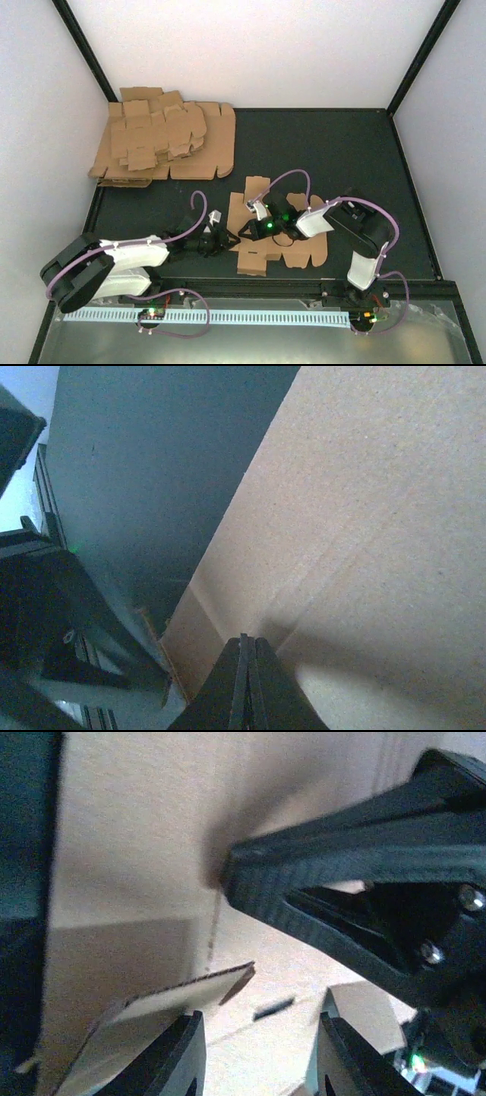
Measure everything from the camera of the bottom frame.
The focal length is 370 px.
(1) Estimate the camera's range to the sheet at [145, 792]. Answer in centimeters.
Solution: approximately 8.3 centimeters
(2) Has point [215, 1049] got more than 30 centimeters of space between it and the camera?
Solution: no
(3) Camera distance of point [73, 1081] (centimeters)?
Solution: approximately 8.6 centimeters
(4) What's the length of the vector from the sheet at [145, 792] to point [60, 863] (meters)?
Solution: approximately 0.024 meters
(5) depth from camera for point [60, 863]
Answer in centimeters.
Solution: approximately 7.4 centimeters
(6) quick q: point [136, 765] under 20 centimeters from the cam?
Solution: yes
